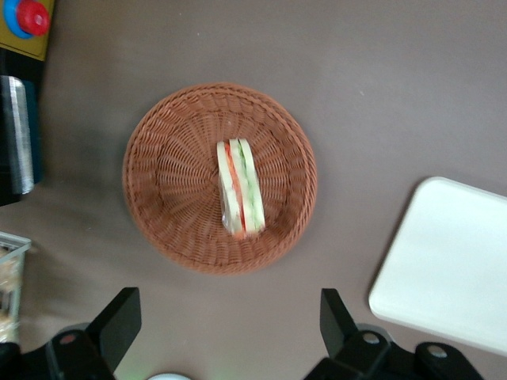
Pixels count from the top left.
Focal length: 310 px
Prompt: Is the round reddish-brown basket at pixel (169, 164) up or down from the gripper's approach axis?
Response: To aim directly at the round reddish-brown basket at pixel (169, 164), the end effector must shift, in its own frame, up.

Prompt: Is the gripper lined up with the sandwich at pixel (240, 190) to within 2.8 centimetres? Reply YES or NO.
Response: YES

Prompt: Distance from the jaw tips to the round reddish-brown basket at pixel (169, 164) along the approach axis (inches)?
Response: Roughly 13.9 inches.

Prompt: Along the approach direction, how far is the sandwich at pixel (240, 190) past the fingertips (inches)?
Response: About 11.0 inches.

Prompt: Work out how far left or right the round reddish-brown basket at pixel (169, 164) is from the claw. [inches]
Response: Roughly 5.0 inches left for the round reddish-brown basket at pixel (169, 164).

